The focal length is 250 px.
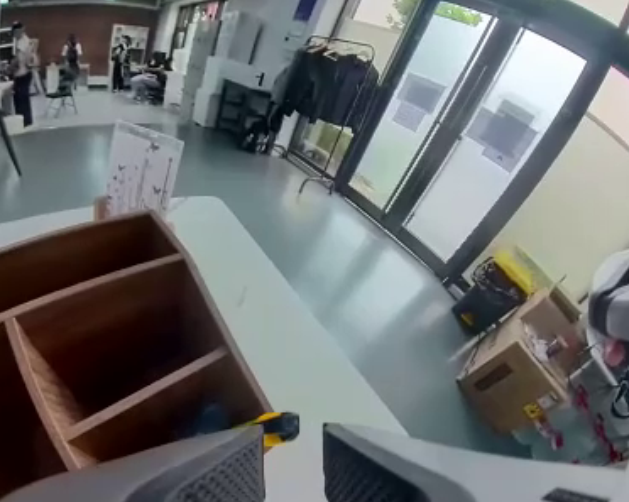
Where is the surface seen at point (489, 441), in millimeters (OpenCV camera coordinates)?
(1097, 1082, 1121)

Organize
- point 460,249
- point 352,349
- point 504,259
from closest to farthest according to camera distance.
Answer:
1. point 352,349
2. point 504,259
3. point 460,249

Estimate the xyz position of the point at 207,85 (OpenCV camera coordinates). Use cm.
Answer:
(-142.0, -237.7, 320.9)

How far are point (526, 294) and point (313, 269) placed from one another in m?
1.65

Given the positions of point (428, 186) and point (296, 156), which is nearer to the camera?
point (428, 186)

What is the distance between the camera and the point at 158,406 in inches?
3.86

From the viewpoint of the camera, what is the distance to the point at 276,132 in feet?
10.46

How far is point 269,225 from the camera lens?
6.680 ft

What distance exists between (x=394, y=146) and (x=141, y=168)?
276.5 centimetres

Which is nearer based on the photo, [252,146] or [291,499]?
[291,499]

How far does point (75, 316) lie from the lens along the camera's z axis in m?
0.09

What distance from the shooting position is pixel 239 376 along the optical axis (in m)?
0.12

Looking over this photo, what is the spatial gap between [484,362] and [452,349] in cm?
35.6

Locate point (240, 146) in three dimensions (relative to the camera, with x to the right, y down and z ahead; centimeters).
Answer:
(-90.7, -136.2, 316.6)

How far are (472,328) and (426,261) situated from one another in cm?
82.6

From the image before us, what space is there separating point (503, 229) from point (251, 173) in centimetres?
248.1

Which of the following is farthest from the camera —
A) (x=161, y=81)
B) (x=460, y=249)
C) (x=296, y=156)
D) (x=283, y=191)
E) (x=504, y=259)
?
(x=161, y=81)

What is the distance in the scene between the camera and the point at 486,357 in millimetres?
1368

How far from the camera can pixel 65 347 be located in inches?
3.68

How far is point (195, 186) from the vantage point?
2124mm

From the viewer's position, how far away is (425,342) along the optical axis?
5.326 ft

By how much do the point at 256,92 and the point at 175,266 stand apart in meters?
3.57
